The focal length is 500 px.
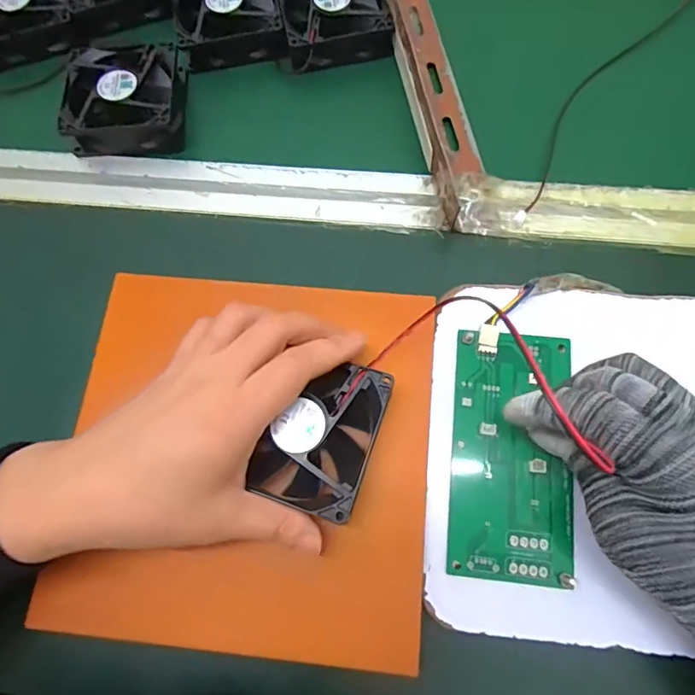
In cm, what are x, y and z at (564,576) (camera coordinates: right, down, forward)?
(11.1, 11.7, 25.4)

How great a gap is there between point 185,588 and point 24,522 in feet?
0.296

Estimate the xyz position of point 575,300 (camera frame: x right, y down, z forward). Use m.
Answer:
(0.138, -0.028, 0.302)

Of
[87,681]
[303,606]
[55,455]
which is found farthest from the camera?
[87,681]

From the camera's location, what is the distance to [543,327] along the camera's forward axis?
302 mm

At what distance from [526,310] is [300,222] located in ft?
0.529

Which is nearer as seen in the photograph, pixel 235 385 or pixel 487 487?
pixel 235 385

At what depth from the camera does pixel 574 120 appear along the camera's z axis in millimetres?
514

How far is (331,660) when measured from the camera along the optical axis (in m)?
0.248

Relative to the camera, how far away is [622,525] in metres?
0.213

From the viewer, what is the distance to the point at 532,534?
0.264 metres

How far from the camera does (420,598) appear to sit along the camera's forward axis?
0.831 feet

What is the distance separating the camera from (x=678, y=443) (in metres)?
0.196

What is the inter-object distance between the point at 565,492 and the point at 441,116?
0.270m

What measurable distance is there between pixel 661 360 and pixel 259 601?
0.266 m

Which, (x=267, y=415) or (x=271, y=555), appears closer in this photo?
(x=267, y=415)

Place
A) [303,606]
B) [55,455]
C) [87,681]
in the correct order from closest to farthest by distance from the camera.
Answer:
[55,455], [303,606], [87,681]

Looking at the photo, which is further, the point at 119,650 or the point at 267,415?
the point at 119,650

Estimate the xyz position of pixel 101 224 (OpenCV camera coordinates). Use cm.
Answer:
(-26.8, -13.3, 54.1)

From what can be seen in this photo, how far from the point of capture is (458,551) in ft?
0.865

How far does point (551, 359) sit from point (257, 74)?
0.311m

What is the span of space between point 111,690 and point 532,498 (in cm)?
26.1

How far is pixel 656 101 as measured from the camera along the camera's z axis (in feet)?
1.576
